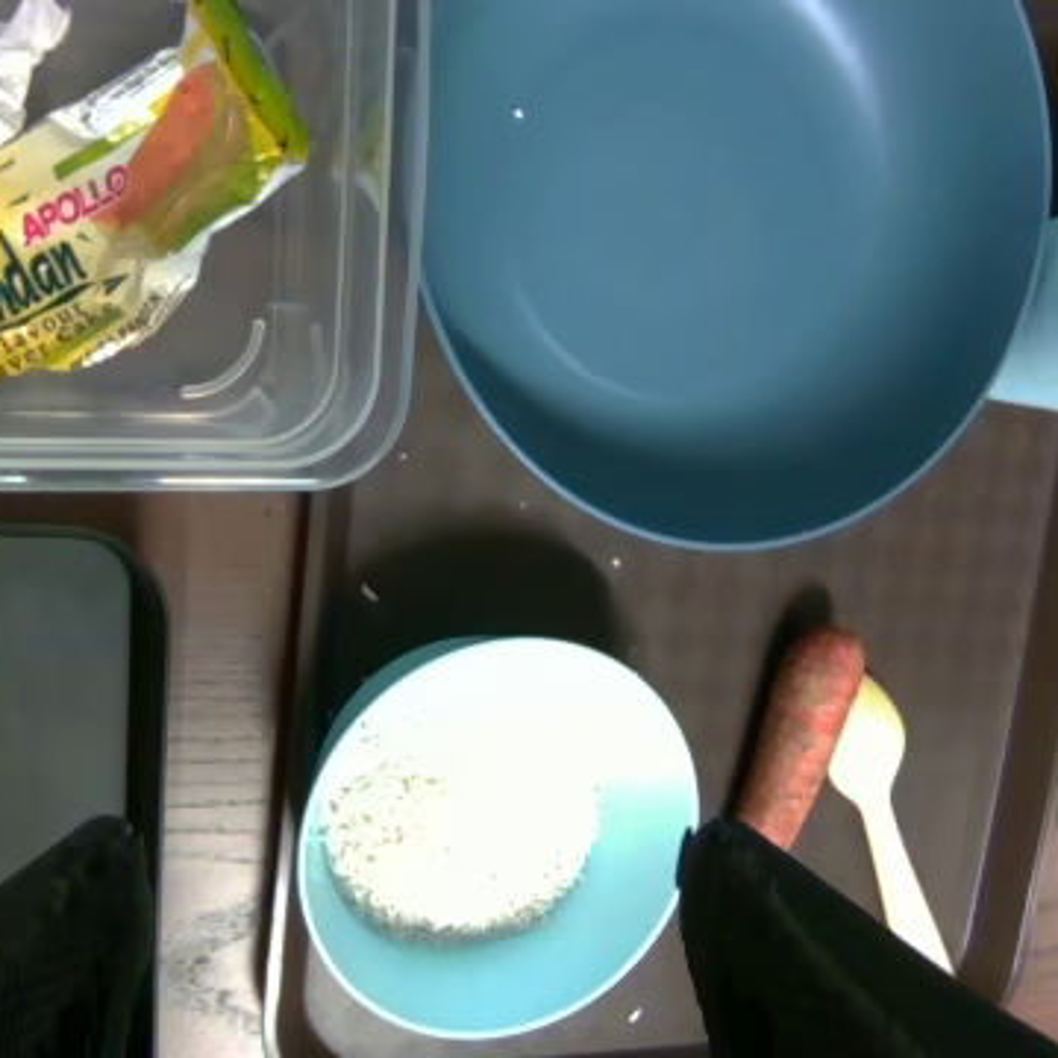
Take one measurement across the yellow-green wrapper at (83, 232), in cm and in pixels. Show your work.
True span: about 5.7 cm
Opposite edges: (20, 138), (152, 333)
Span in pixels = sqrt((152 - 20)^2 + (333 - 138)^2) = 235 px
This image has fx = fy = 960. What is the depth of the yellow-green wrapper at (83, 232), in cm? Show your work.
Distance from the camera = focal length * true span / span in pixels = 960 * 5.7 / 235 = 23.3 cm
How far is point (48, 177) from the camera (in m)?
0.243
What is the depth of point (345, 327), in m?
0.201
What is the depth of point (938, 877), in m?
0.374
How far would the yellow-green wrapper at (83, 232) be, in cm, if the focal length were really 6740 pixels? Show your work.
Distance from the camera = focal length * true span / span in pixels = 6740 * 5.7 / 235 = 163.5 cm
